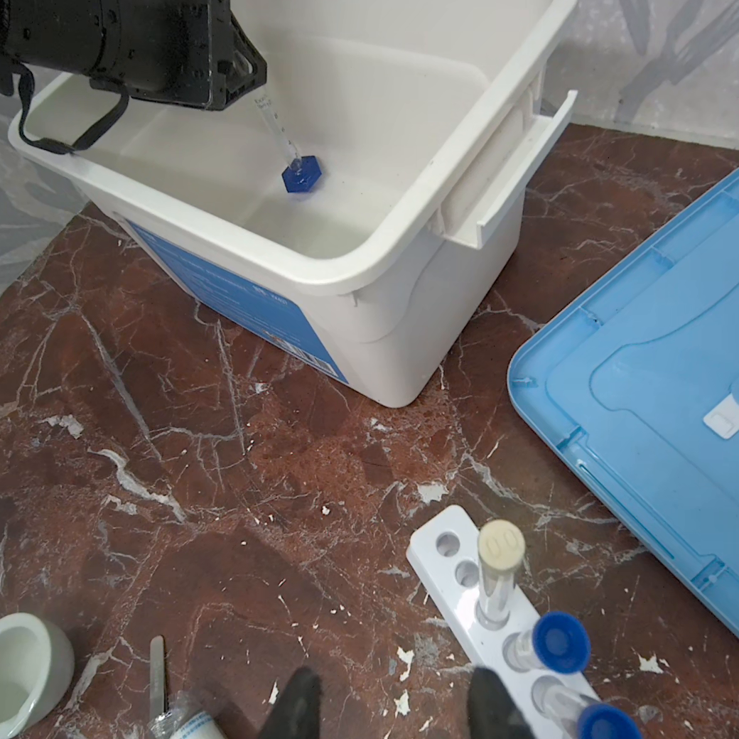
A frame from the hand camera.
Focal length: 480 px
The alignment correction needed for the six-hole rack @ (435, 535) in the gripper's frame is 3 cm right and 9 cm down.
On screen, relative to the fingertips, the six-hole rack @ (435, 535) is higher.
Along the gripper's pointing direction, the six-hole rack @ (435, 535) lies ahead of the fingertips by 16 cm.
